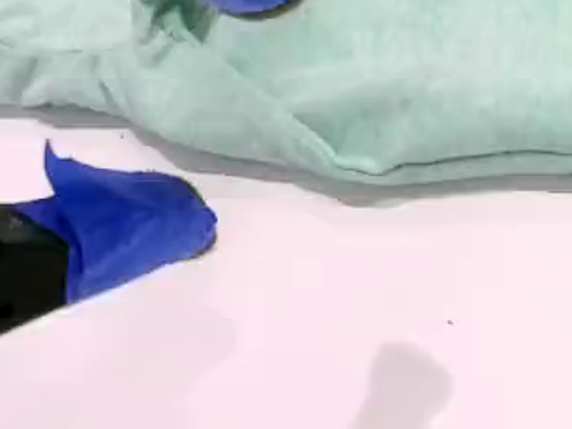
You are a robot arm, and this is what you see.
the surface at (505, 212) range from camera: 155 millimeters
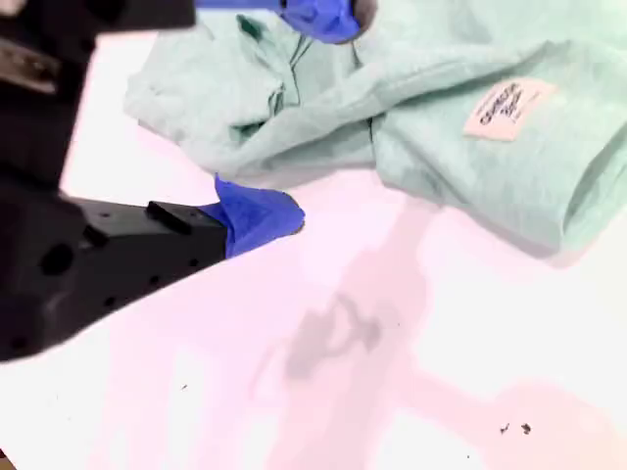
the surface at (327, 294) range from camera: 166 millimeters
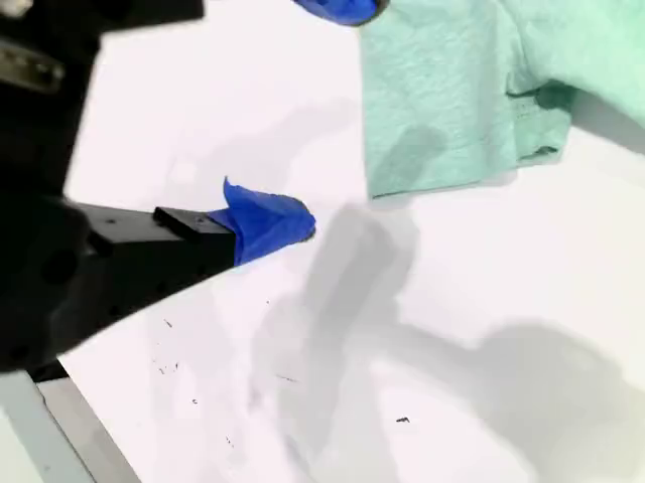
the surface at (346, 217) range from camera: 145 millimeters
